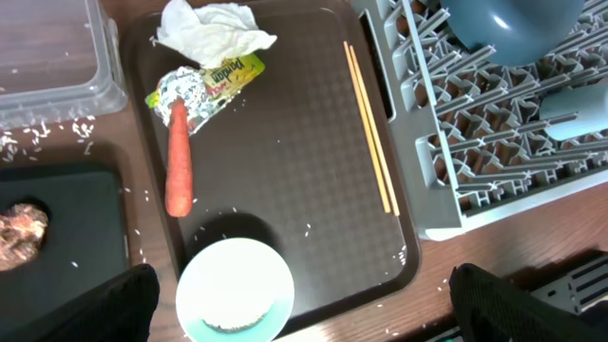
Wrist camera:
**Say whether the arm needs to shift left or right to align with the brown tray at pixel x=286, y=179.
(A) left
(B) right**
(A) left

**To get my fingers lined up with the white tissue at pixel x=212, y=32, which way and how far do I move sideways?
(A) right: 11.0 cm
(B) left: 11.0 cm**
(B) left: 11.0 cm

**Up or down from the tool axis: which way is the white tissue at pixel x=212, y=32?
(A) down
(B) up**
(B) up

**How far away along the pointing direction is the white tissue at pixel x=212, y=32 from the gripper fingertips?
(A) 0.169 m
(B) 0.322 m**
(B) 0.322 m

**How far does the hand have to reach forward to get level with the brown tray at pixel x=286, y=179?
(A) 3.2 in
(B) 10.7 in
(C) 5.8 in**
(B) 10.7 in

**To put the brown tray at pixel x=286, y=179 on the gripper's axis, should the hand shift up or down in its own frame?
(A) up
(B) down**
(B) down

